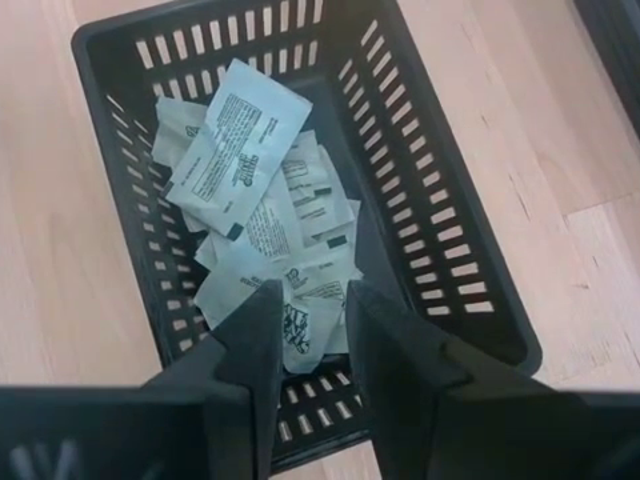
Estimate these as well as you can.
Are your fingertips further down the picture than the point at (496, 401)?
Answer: No.
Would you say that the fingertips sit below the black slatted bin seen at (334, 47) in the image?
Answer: Yes.
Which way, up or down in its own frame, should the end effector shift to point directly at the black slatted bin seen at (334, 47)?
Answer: Up.
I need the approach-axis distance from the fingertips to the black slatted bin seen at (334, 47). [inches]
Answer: 4.2 in.
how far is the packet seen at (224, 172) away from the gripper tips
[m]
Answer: 0.083 m.
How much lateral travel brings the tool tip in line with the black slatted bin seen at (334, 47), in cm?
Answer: 1.7 cm right.
